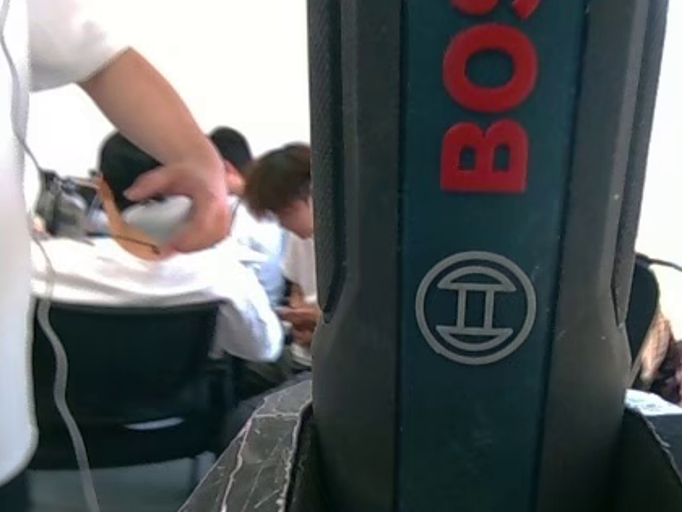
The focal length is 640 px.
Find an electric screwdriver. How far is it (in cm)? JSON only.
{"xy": [484, 73], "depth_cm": 5.7}
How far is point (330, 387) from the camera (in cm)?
7.0
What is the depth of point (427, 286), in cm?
6.1
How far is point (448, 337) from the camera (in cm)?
6.2
